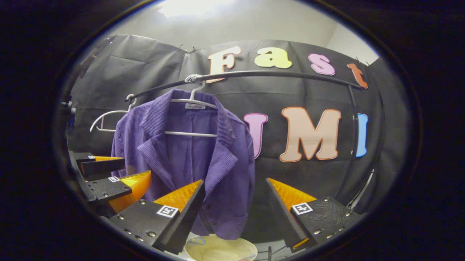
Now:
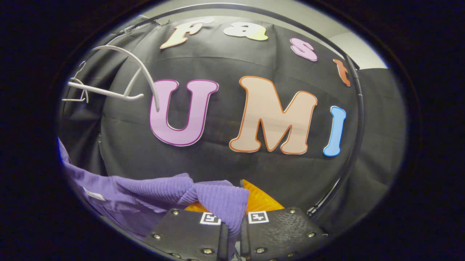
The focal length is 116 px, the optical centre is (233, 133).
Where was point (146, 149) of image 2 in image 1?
hidden
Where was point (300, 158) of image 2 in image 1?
[333, 162]
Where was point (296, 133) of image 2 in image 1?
[327, 143]
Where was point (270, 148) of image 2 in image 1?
[308, 157]
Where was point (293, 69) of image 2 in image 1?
[318, 90]
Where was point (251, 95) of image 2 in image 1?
[291, 122]
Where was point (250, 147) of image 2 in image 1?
[294, 158]
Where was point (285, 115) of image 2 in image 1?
[317, 131]
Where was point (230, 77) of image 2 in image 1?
[274, 108]
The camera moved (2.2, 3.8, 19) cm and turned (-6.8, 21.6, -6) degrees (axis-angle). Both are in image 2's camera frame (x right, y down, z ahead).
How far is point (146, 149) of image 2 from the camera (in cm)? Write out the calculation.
Same point in image 1: hidden, so can't triangulate
Estimated depth ≈ 40.8 cm
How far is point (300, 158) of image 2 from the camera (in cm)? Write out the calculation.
Same point in image 1: (333, 162)
Lens distortion: too large to triangulate
Estimated depth ≈ 45.4 cm
